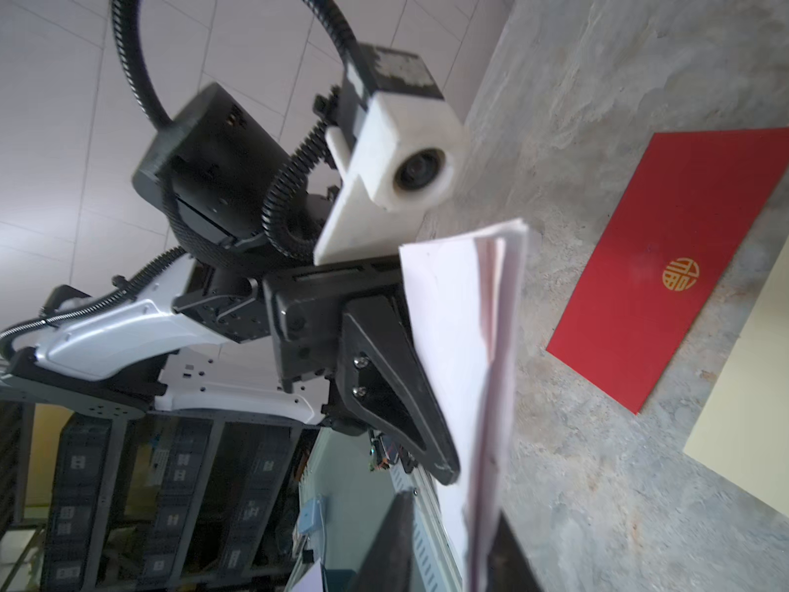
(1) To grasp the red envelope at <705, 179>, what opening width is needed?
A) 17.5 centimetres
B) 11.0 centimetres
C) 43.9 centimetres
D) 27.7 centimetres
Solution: B
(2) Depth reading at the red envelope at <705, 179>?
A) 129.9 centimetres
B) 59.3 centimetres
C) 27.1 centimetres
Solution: C
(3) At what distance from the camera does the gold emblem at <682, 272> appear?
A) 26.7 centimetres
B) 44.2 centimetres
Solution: A
